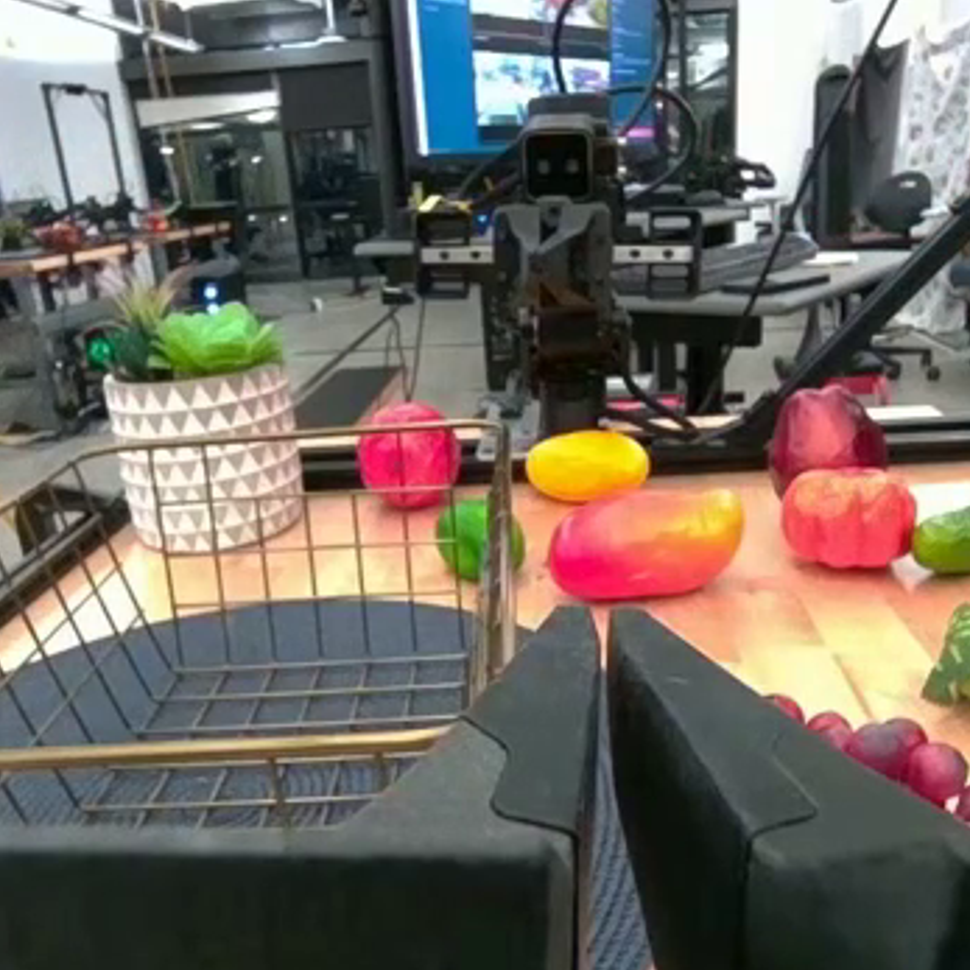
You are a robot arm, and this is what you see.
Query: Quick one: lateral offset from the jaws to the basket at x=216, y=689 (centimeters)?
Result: Left by 17 cm.
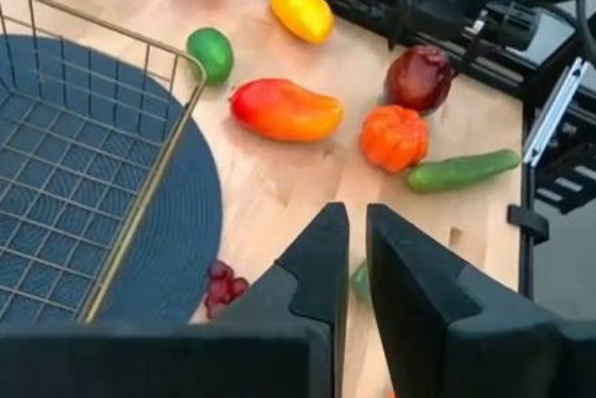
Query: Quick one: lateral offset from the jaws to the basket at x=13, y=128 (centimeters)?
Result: Left by 30 cm.
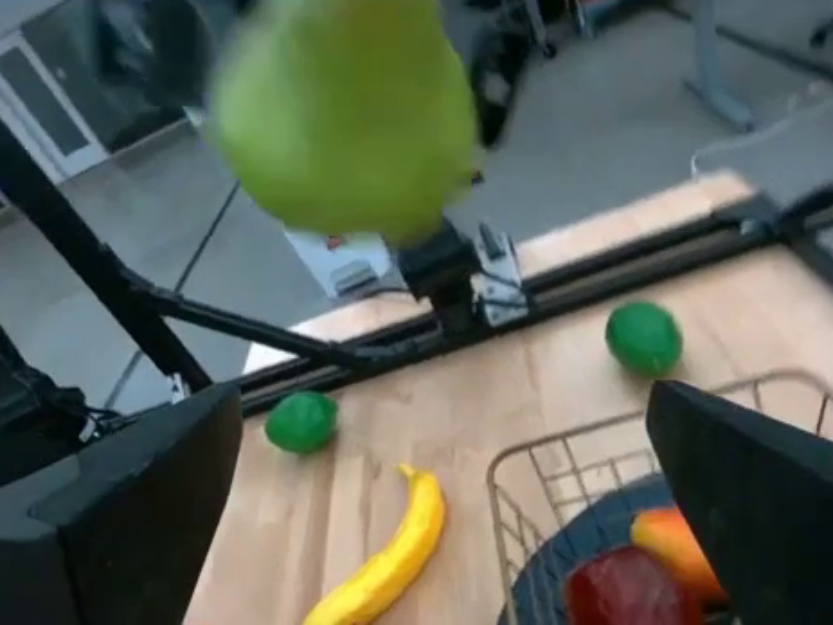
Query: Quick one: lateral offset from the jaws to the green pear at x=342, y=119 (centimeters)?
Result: Left by 2 cm.
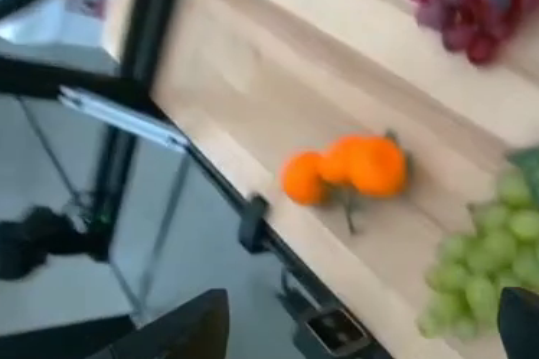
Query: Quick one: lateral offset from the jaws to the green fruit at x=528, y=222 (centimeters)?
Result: Right by 10 cm.
